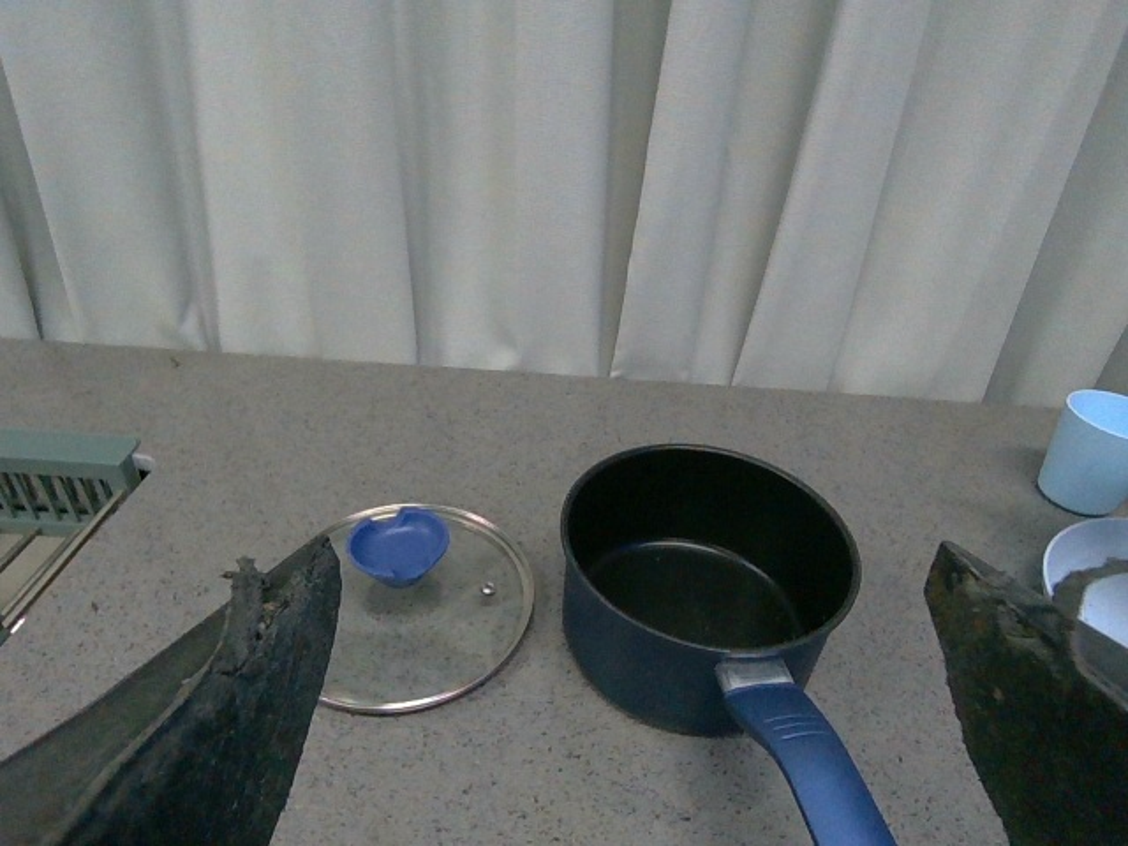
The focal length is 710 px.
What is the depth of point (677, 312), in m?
0.672
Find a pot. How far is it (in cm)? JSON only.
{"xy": [711, 577], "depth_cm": 48.1}
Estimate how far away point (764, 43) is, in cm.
55.4
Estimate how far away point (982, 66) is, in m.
0.555
